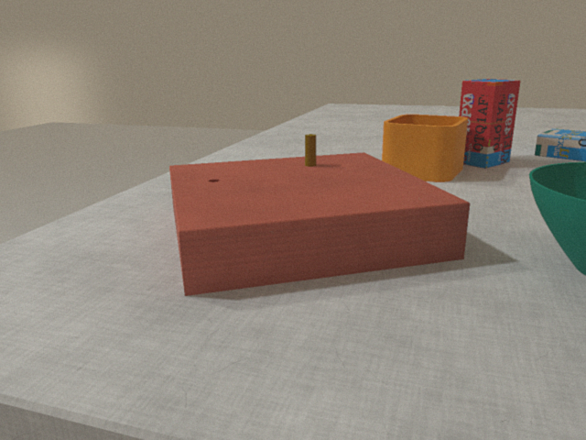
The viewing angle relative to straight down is 71°.
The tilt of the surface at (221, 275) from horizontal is 90°.
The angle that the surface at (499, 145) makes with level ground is 90°.
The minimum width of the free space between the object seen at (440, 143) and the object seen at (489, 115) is 1.1 centimetres.
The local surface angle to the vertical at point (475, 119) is 0°.
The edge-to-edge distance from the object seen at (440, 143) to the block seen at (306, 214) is 5.7 centimetres.
